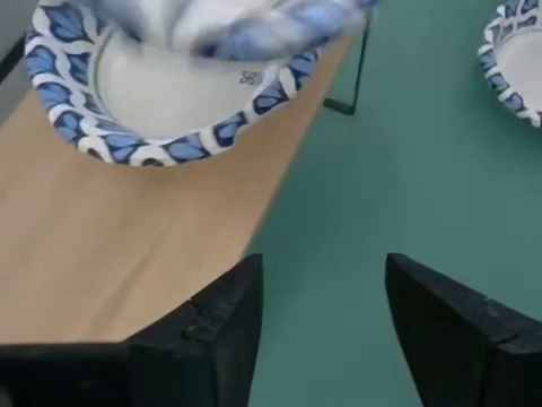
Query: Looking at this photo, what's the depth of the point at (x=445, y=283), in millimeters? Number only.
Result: 82
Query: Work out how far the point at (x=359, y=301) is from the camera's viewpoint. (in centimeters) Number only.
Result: 34.9
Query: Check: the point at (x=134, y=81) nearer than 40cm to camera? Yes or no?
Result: yes
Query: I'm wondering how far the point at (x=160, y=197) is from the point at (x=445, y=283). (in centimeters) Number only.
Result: 20.4
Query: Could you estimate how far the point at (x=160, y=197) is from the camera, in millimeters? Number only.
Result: 249
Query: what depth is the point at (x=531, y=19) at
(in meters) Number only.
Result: 0.417
